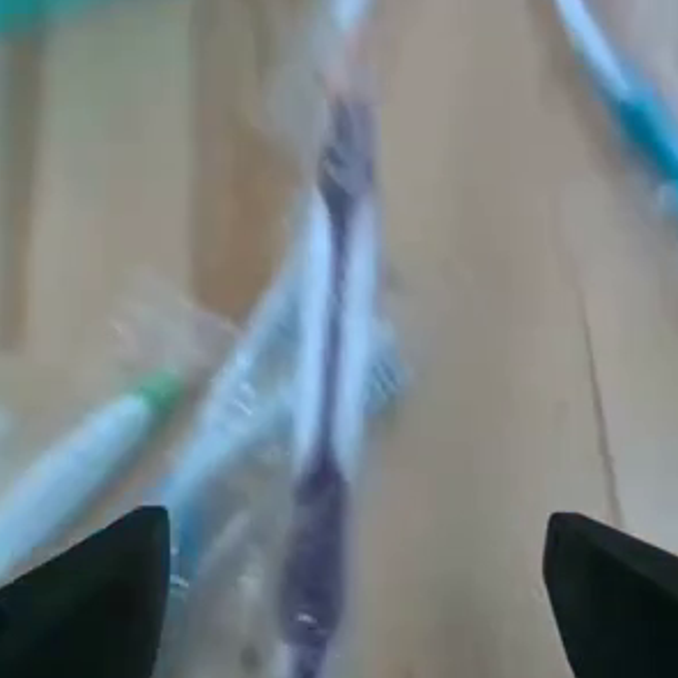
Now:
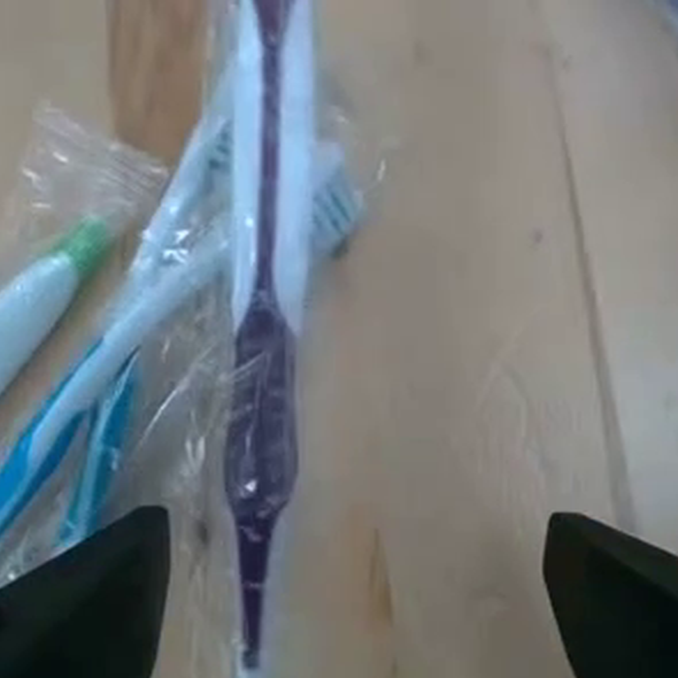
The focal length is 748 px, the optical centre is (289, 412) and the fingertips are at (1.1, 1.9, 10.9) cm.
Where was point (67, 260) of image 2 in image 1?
[145, 403]
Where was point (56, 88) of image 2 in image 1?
[147, 254]
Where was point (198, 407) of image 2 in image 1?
[256, 545]
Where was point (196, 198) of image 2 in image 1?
[263, 355]
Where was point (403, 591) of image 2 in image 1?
out of view
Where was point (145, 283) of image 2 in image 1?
[214, 427]
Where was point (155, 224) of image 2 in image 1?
[225, 375]
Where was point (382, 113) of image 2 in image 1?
[429, 300]
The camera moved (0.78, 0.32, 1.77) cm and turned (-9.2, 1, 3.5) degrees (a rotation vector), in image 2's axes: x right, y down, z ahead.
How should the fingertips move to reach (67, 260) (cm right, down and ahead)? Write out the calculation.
In image 1: (145, 403)
Lens distortion: small
Corrected for the turn = (145, 403) rotated by (9.2, -1, -3.5) degrees = (125, 291)
Parallax in x = 125 - 67 = 58 px
Pixels from centre = 125 - 289 = -164 px
Depth = (focal length × move right - pixels from centre × move ahead) / parallax = (748 × 0.78 - (-164) × 1.77) / 58 = (583.44 - (-290.28)) / 58 = 873.72 / 58 = 15.1 cm
Right of the camera = (x - centre x) × depth / focal length = (67 - 289) × 15.1 / 748 = -4.5 cm
Down from the camera = (y - centre y) × depth / focal length = (260 - 412) × 15.1 / 748 = -3.1 cm
Offset = (right, down, depth) - fingertips = (-4.5, -3.1, 15.1) - (1.1, 1.9, 10.9) = (-5.6, -5.0, 4.2) cm
Between the fingers? no
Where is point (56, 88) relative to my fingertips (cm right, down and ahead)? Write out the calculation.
In image 1: (147, 254)
Lens distortion: small
Corrected for the turn = (147, 254) rotated by (9.2, -1, -3.5) degrees = (113, 132)
Parallax in x = 113 - 56 = 57 px
Pixels from centre = 113 - 289 = -176 px
Depth = (focal length × move right - pixels from centre × move ahead) / parallax = (748 × 0.78 - (-176) × 1.77) / 57 = (583.44 - (-311.52)) / 57 = 894.96 / 57 = 15.7 cm
Right of the camera = (x - centre x) × depth / focal length = (56 - 289) × 15.7 / 748 = -4.9 cm
Down from the camera = (y - centre y) × depth / focal length = (88 - 412) × 15.7 / 748 = -6.8 cm
Offset = (right, down, depth) - fingertips = (-4.9, -6.8, 15.7) - (1.1, 1.9, 10.9) = (-6.0, -8.7, 4.8) cm
Between the fingers? no
